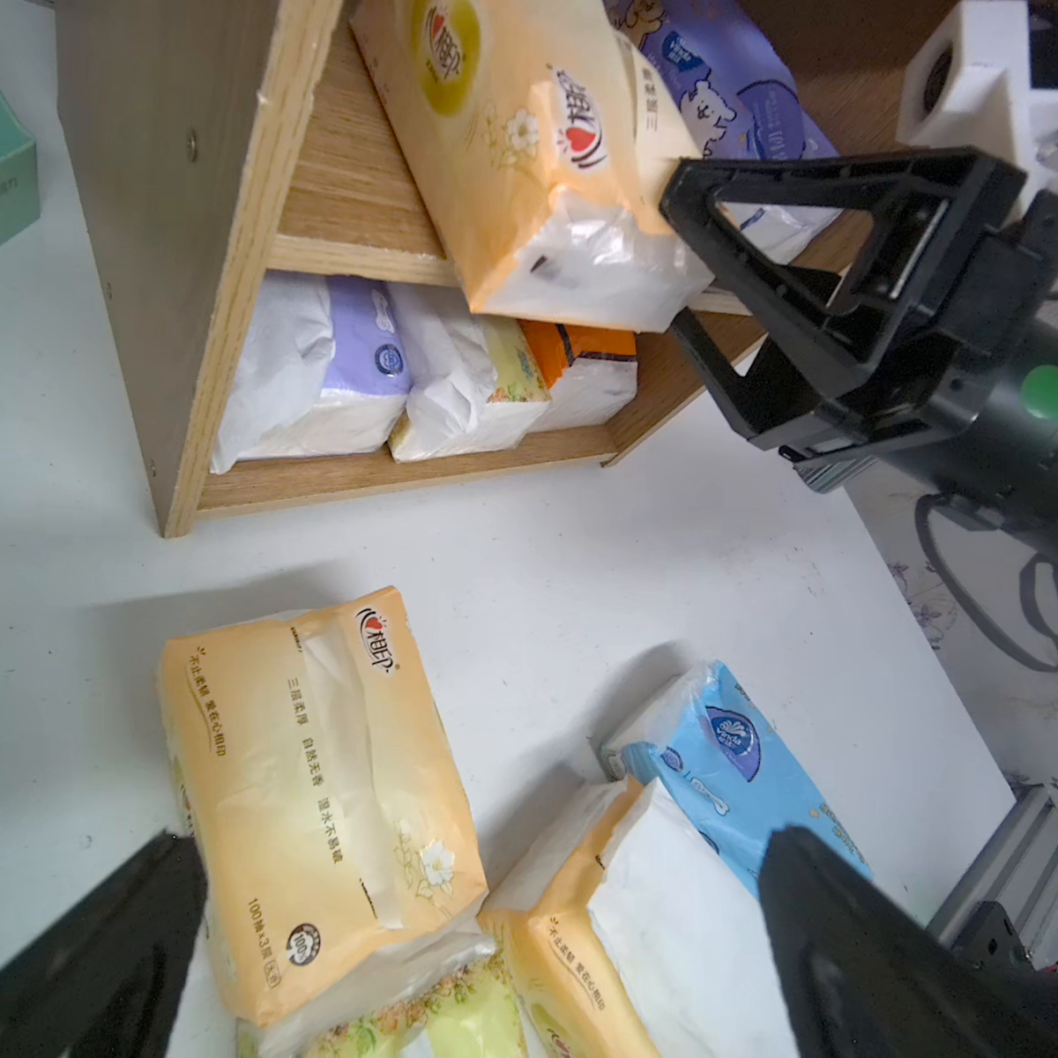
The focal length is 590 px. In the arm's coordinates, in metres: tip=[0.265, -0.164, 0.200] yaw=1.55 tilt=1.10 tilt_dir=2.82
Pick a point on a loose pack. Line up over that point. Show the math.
Loose pack: at (309, 778)
Where the gripper would land: (269, 886)
Error right in the image ≈ 0.008 m
Error up in the image ≈ 0.033 m
Image right, in the arm's axes = (cos(yaw), sin(yaw)) = (cos(1.55), sin(1.55)) = (0.021, 1.000)
Image up, in the arm's axes = (-sin(yaw), cos(yaw)) = (-1.000, 0.021)
Move = error right × image right + error up × image up = 0.008 × (0.021, 1.000) + 0.033 × (-1.000, 0.021) = (-0.033, 0.009) m
Goal = tip + move = (0.265, -0.164) + (-0.033, 0.009) = (0.232, -0.155) m
Distance to move = √((-0.033)² + 0.009²) = 0.034 m
Already lined up (within 0.02 m)? 0.034 ≥ 0.02, so no
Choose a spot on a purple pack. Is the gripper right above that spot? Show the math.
Purple pack: at (731, 82)
Where the gripper would land: (269, 886)
Error right in the image ≈ 0.108 m
Error up in the image ≈ 0.294 m
Image right, in the arm's axes = (cos(yaw), sin(yaw)) = (cos(1.55), sin(1.55)) = (0.021, 1.000)
Image up, in the arm's axes = (-sin(yaw), cos(yaw)) = (-1.000, 0.021)
Move = error right × image right + error up × image up = 0.108 × (0.021, 1.000) + 0.294 × (-1.000, 0.021) = (-0.292, 0.114) m
Goal = tip + move = (0.265, -0.164) + (-0.292, 0.114) = (-0.027, -0.050) m
Distance to move = √((-0.292)² + 0.114²) = 0.313 m
Lined up (within 0.02 m)? 0.313 ≥ 0.02, so no
